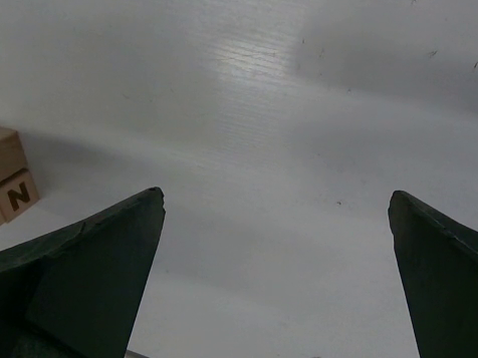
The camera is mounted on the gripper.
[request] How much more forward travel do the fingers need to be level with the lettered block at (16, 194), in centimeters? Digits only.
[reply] 7.8
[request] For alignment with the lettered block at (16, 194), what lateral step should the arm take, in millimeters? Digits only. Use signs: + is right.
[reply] -199
